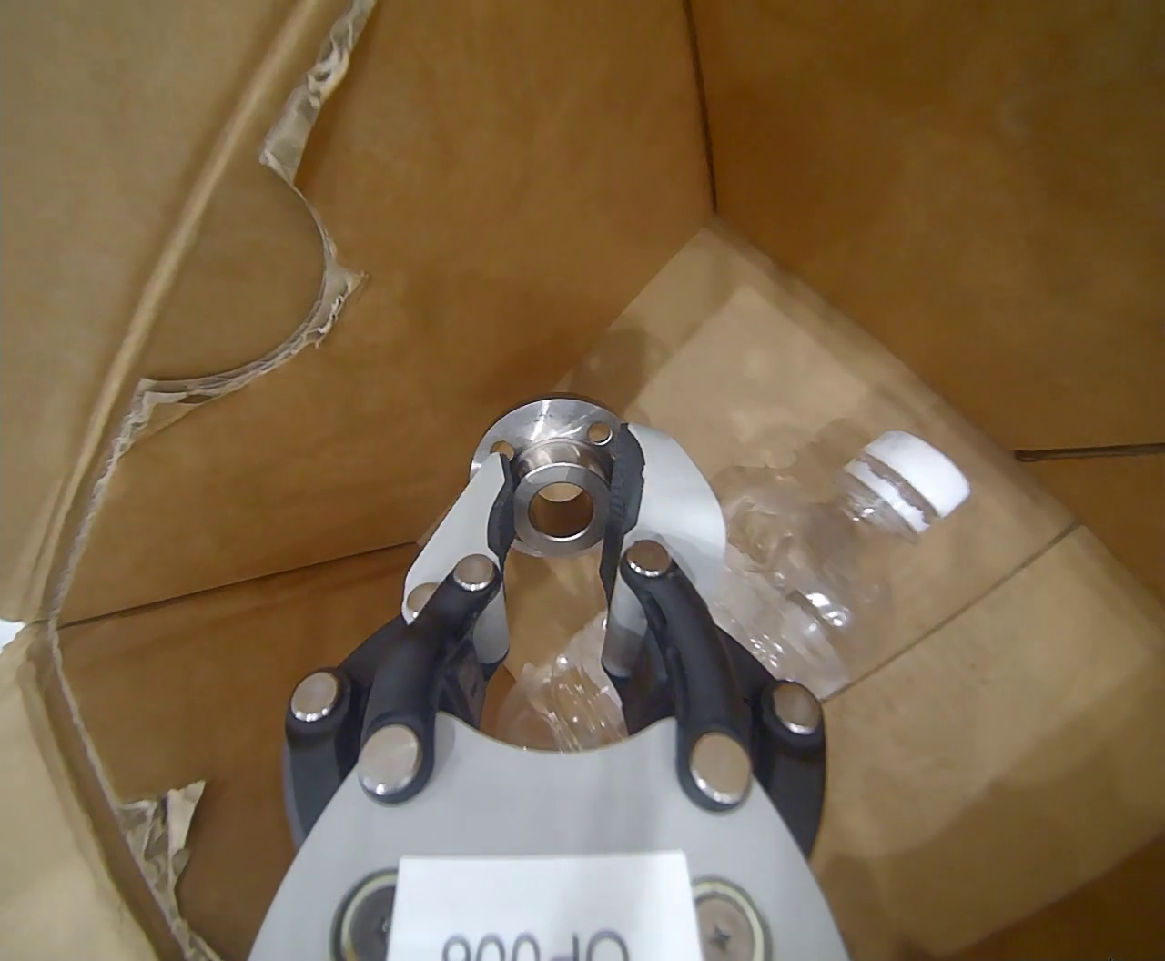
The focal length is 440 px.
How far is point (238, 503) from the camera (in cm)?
13.2
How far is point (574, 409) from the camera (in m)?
0.123
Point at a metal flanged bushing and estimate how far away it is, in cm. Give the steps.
Location: (556, 441)
Edge pixels: (530, 553), (552, 397)
Size in pixels = sqrt((552 - 530)^2 + (553 - 397)^2) = 158 px
True size ≈ 4.6 cm
Distance from the camera = focal length * true size / size in pixels = 440 * 4.6 / 158 = 12.8 cm
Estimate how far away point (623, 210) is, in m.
0.145
